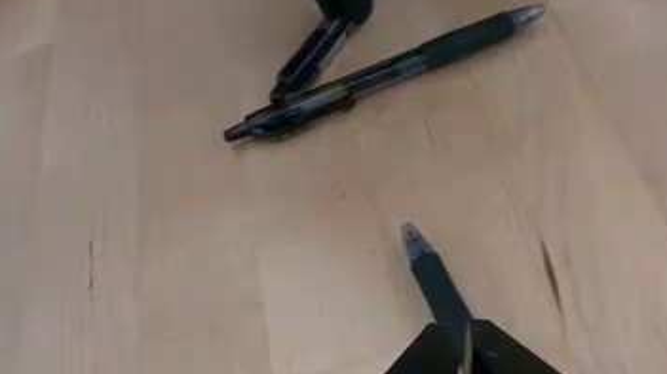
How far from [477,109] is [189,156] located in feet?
0.397

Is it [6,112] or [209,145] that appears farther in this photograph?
[6,112]

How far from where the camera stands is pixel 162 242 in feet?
0.803

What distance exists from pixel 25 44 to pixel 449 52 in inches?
8.75

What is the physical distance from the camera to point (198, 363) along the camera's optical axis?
21.1 cm

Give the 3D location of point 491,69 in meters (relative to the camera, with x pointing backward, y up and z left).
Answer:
(-0.252, 0.048, -0.065)

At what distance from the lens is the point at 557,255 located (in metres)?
0.199

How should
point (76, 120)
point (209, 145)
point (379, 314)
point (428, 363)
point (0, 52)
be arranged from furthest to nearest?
1. point (0, 52)
2. point (76, 120)
3. point (209, 145)
4. point (379, 314)
5. point (428, 363)

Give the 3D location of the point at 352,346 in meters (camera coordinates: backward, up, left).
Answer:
(-0.200, -0.053, -0.007)

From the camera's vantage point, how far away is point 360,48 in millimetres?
278

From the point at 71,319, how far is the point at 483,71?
18.7 centimetres

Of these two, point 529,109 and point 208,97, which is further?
point 208,97

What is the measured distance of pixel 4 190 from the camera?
0.926ft

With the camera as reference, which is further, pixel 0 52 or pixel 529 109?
pixel 0 52

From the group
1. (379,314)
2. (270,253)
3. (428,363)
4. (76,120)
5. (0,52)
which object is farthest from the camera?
(0,52)

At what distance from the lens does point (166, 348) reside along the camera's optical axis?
0.217m

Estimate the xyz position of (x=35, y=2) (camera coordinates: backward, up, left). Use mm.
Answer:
(-359, 99, 160)

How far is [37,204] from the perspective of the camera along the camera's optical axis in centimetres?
27.3

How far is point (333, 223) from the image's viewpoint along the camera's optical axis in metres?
0.229

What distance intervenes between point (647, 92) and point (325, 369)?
6.20 inches

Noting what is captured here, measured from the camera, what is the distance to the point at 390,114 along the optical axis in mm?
251

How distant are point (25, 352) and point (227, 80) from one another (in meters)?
0.137

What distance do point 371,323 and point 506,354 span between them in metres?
0.121
